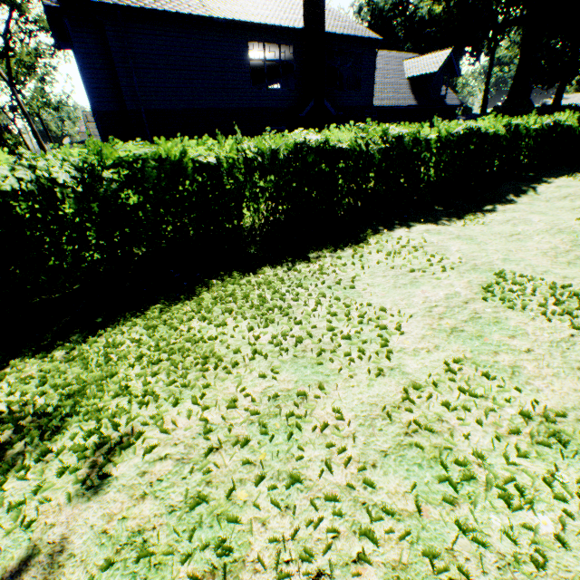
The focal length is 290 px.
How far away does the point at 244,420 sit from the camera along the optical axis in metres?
2.84

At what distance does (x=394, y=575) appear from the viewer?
1822 millimetres

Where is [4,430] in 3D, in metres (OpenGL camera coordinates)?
(-3.02, -1.49, -3.07)

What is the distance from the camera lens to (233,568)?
6.30 ft

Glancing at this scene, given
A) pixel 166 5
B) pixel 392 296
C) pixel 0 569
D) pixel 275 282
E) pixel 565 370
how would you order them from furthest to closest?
pixel 166 5 → pixel 275 282 → pixel 392 296 → pixel 565 370 → pixel 0 569

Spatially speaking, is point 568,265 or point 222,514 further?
point 568,265

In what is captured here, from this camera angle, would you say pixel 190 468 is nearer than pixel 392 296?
Yes

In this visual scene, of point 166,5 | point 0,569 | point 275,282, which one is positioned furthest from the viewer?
point 166,5

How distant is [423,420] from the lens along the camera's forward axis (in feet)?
9.04

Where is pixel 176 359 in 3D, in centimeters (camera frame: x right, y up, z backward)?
(-145, -88, -370)

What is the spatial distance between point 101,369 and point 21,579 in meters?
2.05

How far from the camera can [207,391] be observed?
10.6 feet

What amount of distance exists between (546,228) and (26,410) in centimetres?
1094

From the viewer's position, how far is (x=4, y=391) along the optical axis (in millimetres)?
3576

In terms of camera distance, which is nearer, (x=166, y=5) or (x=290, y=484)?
(x=290, y=484)

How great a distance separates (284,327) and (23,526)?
306cm

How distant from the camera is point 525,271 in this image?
5211 millimetres

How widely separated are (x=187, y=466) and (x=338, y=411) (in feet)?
4.79

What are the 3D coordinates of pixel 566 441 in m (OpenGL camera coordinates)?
(2.35, -1.29, -2.46)

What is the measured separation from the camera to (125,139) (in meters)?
13.5

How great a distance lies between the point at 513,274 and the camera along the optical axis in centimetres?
508

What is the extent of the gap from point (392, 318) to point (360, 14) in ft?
251

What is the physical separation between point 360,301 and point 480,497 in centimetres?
288
